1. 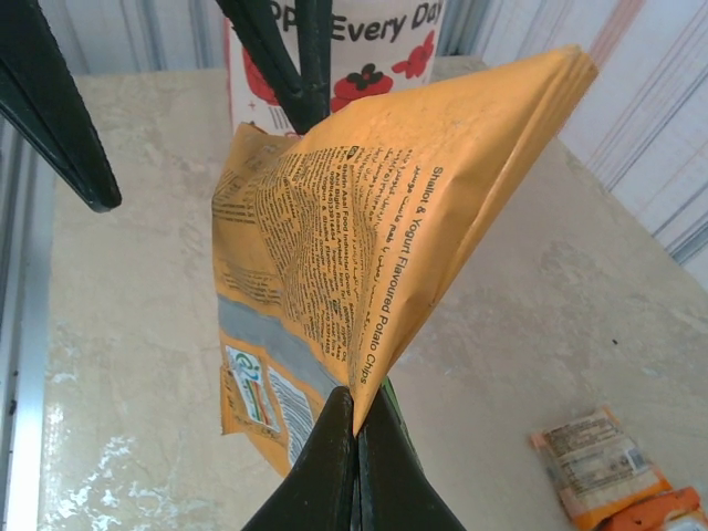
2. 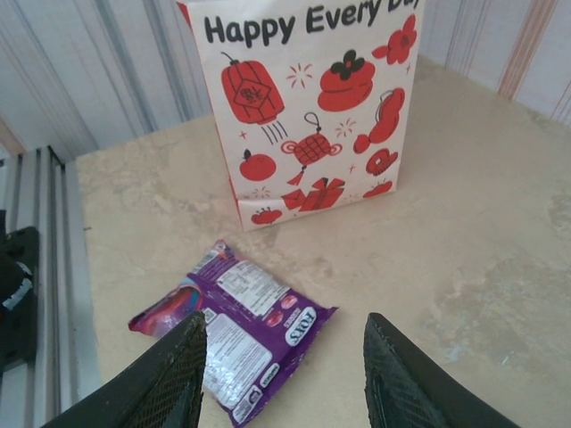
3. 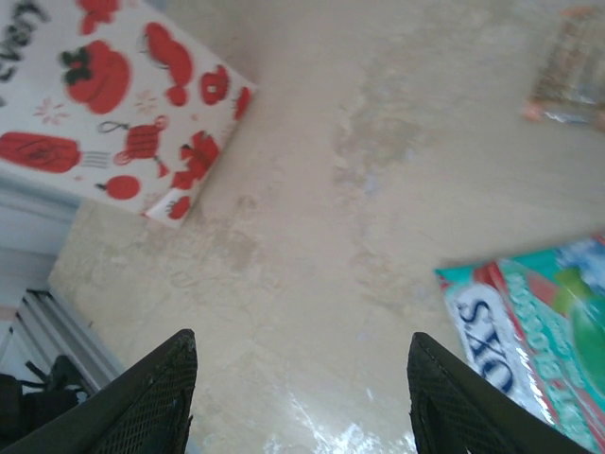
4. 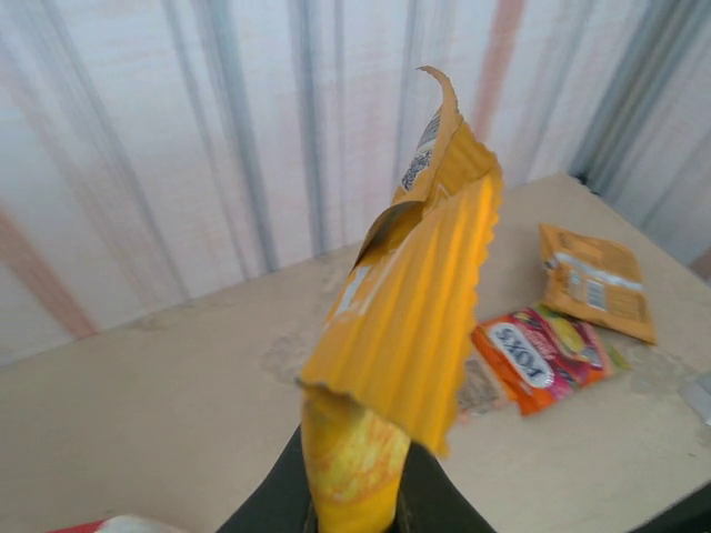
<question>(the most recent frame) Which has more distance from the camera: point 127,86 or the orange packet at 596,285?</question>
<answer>The orange packet at 596,285 lies farther out.</answer>
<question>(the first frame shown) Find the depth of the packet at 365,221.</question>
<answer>3.1 inches from the camera.</answer>
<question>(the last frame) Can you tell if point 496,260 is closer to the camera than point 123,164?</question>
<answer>no</answer>
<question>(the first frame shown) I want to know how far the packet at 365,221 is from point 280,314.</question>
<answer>Close to 2.4 inches.</answer>
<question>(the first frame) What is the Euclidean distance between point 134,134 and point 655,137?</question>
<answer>About 26.2 inches, straight-line.</answer>
